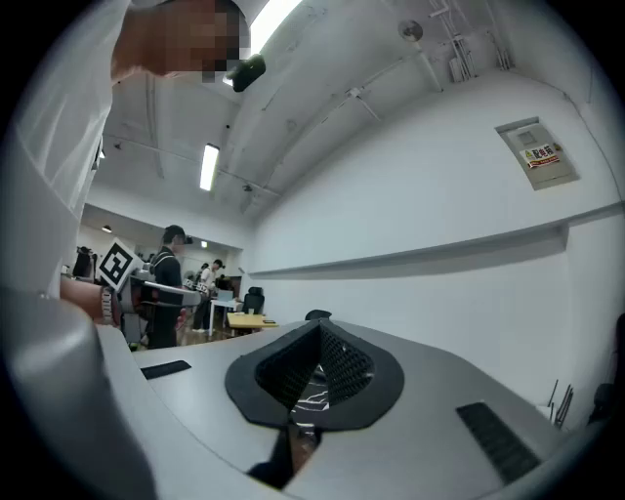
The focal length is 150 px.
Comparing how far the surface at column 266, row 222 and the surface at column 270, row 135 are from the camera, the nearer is the surface at column 270, row 135.
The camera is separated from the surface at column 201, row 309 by 272 cm.
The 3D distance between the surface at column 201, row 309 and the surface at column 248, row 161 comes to 334 cm.
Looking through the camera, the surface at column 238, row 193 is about 341 cm away.
